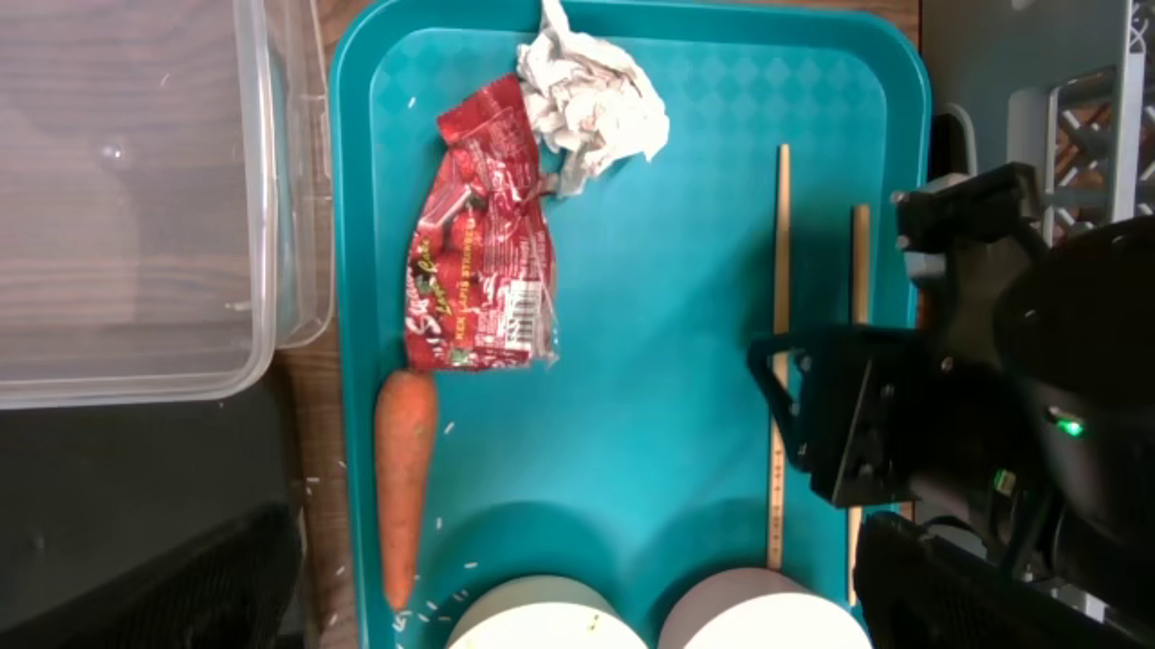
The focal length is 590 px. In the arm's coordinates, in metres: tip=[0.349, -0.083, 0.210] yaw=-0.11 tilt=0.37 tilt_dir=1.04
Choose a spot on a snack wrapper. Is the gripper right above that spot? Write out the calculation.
Snack wrapper: pixel (479, 271)
Where the gripper would land: (515, 347)
Offset right in the image: about -0.017 m
Offset up in the image: about 0.037 m
Image right, in the arm's axes = (cos(yaw), sin(yaw)) = (cos(-0.11), sin(-0.11)) = (0.994, -0.110)
Image up, in the arm's axes = (-sin(yaw), cos(yaw)) = (0.110, 0.994)
Move = offset right * image right + offset up * image up = -0.017 * (0.994, -0.110) + 0.037 * (0.110, 0.994) = (-0.013, 0.039) m
Goal = tip + move = (0.349, -0.083) + (-0.013, 0.039) = (0.336, -0.044) m
Distance to move = sqrt((-0.013)^2 + 0.039^2) = 0.041 m
Lined up (within 0.02 m)? 0.041 >= 0.02, so no
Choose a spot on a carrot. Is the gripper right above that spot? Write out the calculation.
Carrot: pixel (406, 399)
Where the gripper would land: (515, 347)
Offset right in the image: about -0.052 m
Offset up in the image: about -0.024 m
Image right, in the arm's axes = (cos(yaw), sin(yaw)) = (cos(-0.11), sin(-0.11)) = (0.994, -0.110)
Image up, in the arm's axes = (-sin(yaw), cos(yaw)) = (0.110, 0.994)
Move = offset right * image right + offset up * image up = -0.052 * (0.994, -0.110) + (-0.024) * (0.110, 0.994) = (-0.054, -0.018) m
Goal = tip + move = (0.349, -0.083) + (-0.054, -0.018) = (0.295, -0.101) m
Distance to move = sqrt((-0.054)^2 + (-0.018)^2) = 0.057 m
Lined up (within 0.02 m)? 0.057 >= 0.02, so no
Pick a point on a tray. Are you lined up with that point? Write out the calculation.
Tray: pixel (600, 469)
Where the gripper would land: (515, 347)
Offset right in the image: about 0.047 m
Offset up in the image: about -0.072 m
Image right, in the arm's axes = (cos(yaw), sin(yaw)) = (cos(-0.11), sin(-0.11)) = (0.994, -0.110)
Image up, in the arm's axes = (-sin(yaw), cos(yaw)) = (0.110, 0.994)
Move = offset right * image right + offset up * image up = 0.047 * (0.994, -0.110) + (-0.072) * (0.110, 0.994) = (0.039, -0.077) m
Goal = tip + move = (0.349, -0.083) + (0.039, -0.077) = (0.388, -0.160) m
Distance to move = sqrt(0.039^2 + (-0.077)^2) = 0.086 m
Lined up (within 0.02 m)? 0.086 >= 0.02, so no
